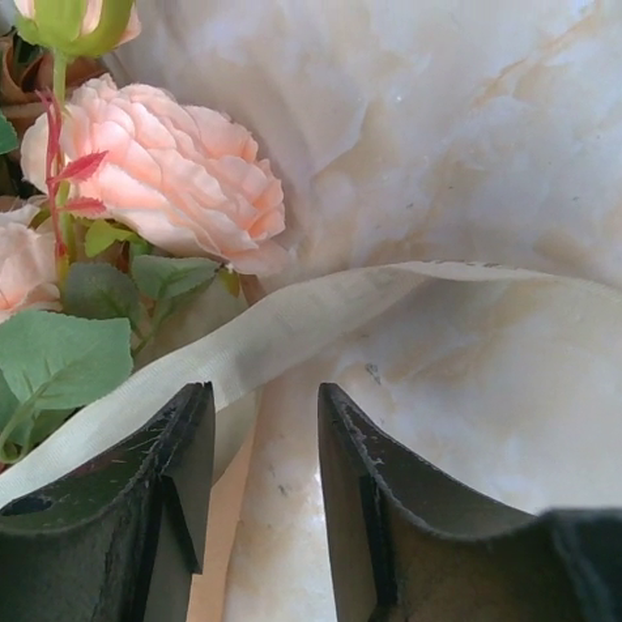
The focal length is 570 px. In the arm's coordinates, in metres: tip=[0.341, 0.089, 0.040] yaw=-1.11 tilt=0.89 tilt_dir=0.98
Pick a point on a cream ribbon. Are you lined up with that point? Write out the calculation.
Cream ribbon: at (320, 307)
Where the gripper would land if it went straight down: (307, 376)
Offset right in the picture ~ 0.009 m
Offset up in the picture ~ 0.022 m
Picture right, in the arm's axes = (cos(yaw), sin(yaw)) = (cos(-1.11), sin(-1.11)) = (0.445, -0.896)
Picture up, in the arm's axes = (-sin(yaw), cos(yaw)) = (0.896, 0.445)
Move = offset right * picture right + offset up * picture up = 0.009 * (0.445, -0.896) + 0.022 * (0.896, 0.445) = (0.024, 0.002) m
New position = tip + move = (0.341, 0.089) + (0.024, 0.002) = (0.365, 0.091) m
Distance to move = sqrt(0.024**2 + 0.002**2) = 0.024 m
Lined up (within 0.02 m)? 0.024 >= 0.02, so no
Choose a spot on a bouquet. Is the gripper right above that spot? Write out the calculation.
Bouquet: at (5, 221)
Where the gripper would land if it went straight down: (307, 376)
Offset right in the picture ~ -0.063 m
Offset up in the picture ~ 0.045 m
Picture right, in the arm's axes = (cos(yaw), sin(yaw)) = (cos(-1.11), sin(-1.11)) = (0.445, -0.896)
Picture up, in the arm's axes = (-sin(yaw), cos(yaw)) = (0.896, 0.445)
Move = offset right * picture right + offset up * picture up = -0.063 * (0.445, -0.896) + 0.045 * (0.896, 0.445) = (0.012, 0.076) m
New position = tip + move = (0.341, 0.089) + (0.012, 0.076) = (0.353, 0.165) m
Distance to move = sqrt(0.012**2 + 0.076**2) = 0.077 m
Lined up (within 0.02 m)? 0.077 >= 0.02, so no
